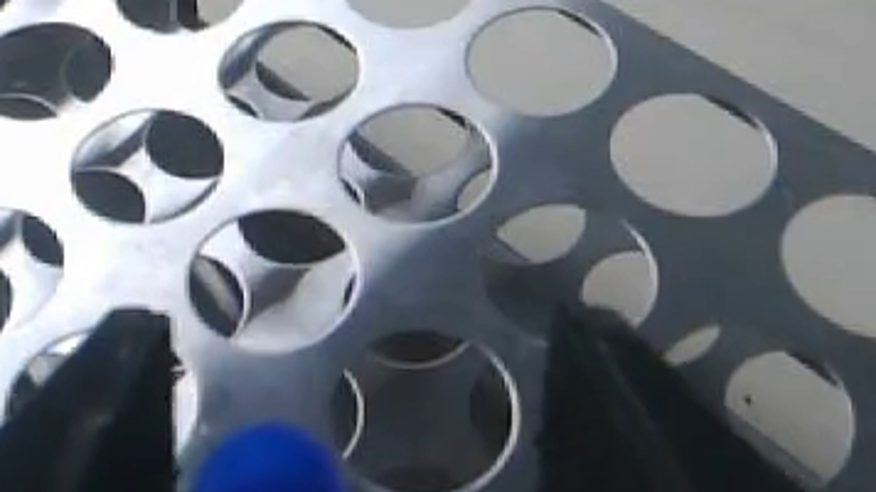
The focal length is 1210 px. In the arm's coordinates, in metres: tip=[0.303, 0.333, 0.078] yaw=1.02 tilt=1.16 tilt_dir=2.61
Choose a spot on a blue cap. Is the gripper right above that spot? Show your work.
Blue cap: at (269, 488)
Where the gripper would land: (366, 470)
Offset right in the picture ~ -0.005 m
Offset up in the picture ~ -0.020 m
Picture right, in the arm's axes = (cos(yaw), sin(yaw)) = (cos(1.02), sin(1.02)) = (0.523, 0.852)
Picture up, in the arm's axes = (-sin(yaw), cos(yaw)) = (-0.852, 0.523)
Move = offset right * picture right + offset up * picture up = -0.005 * (0.523, 0.852) + (-0.020) * (-0.852, 0.523) = (0.014, -0.015) m
New position = tip + move = (0.303, 0.333) + (0.014, -0.015) = (0.317, 0.318) m
Length of the move = sqrt(0.014**2 + (-0.015)**2) = 0.021 m
Lined up (within 0.02 m)? 0.021 >= 0.02, so no
